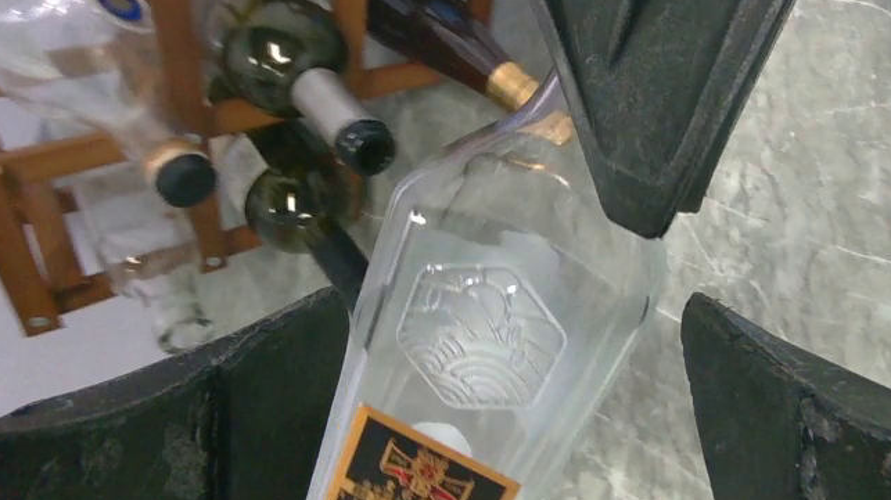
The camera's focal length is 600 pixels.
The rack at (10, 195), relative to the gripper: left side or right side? Left
